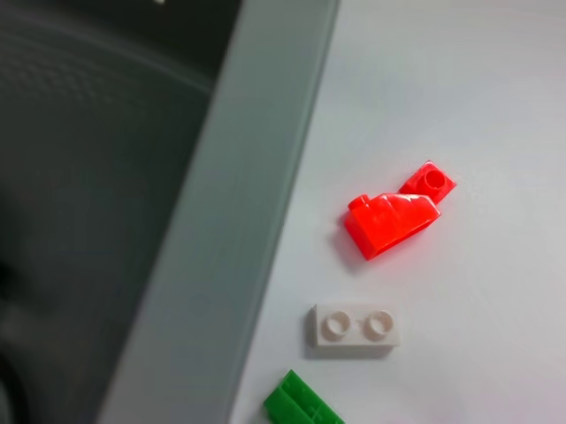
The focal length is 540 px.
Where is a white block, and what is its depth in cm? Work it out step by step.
Position in the image: (354, 329)
Edges: (314, 327), (397, 327)
Apparent span = 397 - 314 = 83 px
True span ≈ 3.1 cm
Depth = focal length · true span / apparent span = 540 · 3.1 / 83 = 20.2 cm
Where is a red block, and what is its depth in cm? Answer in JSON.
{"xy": [389, 221], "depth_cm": 21.2}
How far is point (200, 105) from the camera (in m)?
0.232
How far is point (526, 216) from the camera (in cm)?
23.3
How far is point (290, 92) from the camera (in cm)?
6.0
